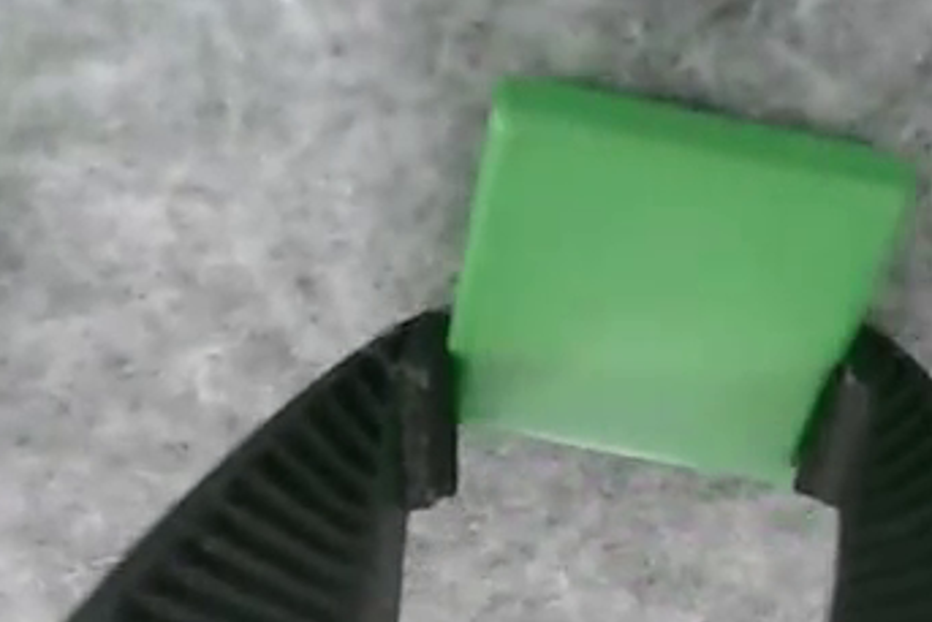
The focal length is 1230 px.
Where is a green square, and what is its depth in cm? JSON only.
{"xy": [675, 270], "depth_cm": 11.1}
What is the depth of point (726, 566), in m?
0.133
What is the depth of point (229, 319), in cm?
12.1
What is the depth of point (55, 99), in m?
0.111
